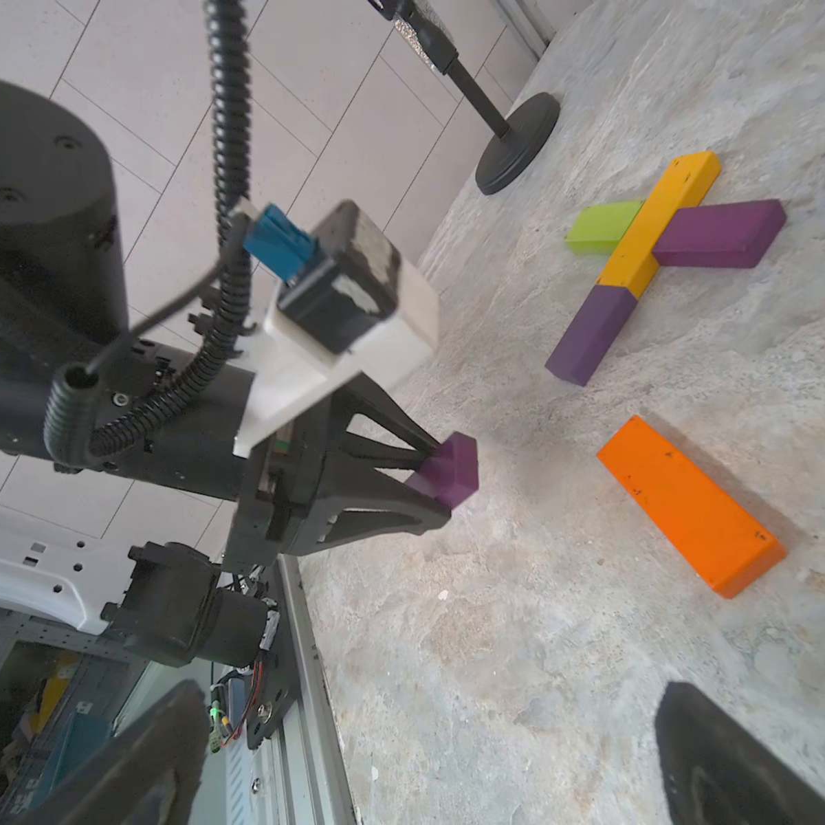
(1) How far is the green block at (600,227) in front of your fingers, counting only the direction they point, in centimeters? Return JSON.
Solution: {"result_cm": 30.6}
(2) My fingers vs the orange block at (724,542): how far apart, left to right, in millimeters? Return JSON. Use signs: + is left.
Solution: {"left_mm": -116}
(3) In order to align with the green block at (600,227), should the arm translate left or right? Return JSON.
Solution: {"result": "right"}
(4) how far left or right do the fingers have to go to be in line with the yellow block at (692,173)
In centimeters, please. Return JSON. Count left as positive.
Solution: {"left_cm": -16.1}
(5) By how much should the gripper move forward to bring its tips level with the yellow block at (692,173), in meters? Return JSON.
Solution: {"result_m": 0.266}
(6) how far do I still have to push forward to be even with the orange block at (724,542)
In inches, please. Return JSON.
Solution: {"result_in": 3.4}
